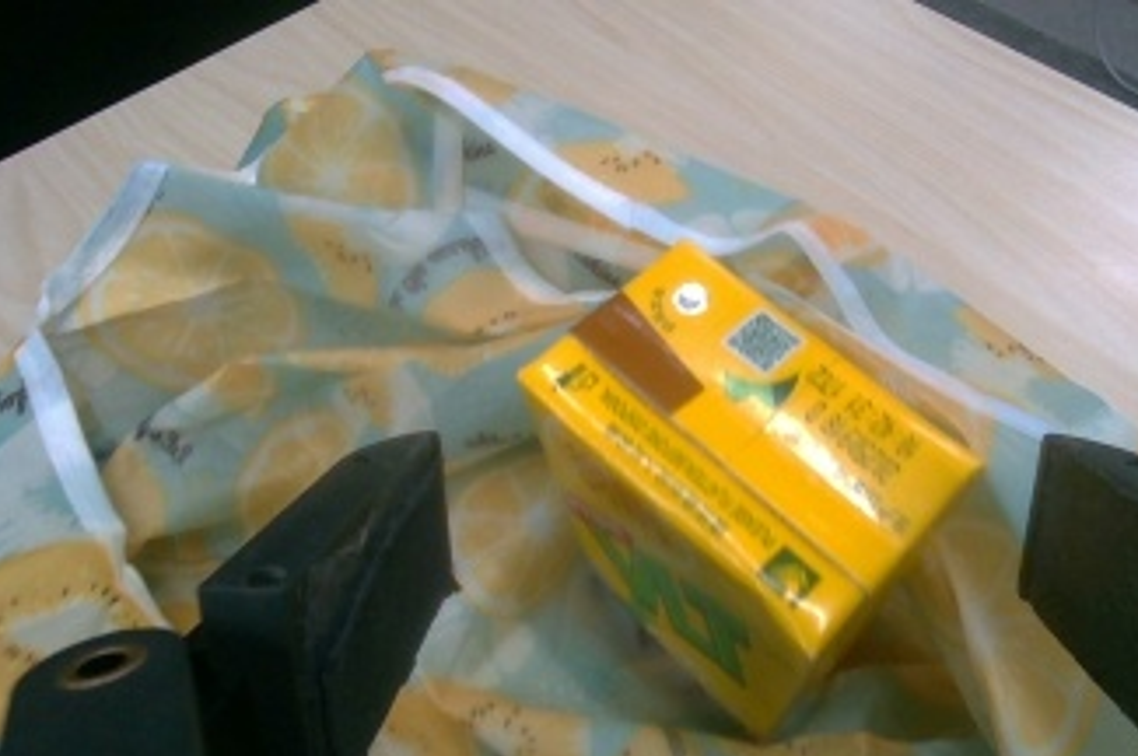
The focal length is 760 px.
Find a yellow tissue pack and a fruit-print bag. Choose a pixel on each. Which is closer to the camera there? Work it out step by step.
Yellow tissue pack: pixel (761, 481), depth: about 11.0 cm
Fruit-print bag: pixel (302, 306), depth: about 20.3 cm
Compare the depths: 11.0 < 20.3
Answer: yellow tissue pack
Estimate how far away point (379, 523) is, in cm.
7.7
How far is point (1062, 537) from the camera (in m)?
0.090
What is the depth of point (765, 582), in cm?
10.3
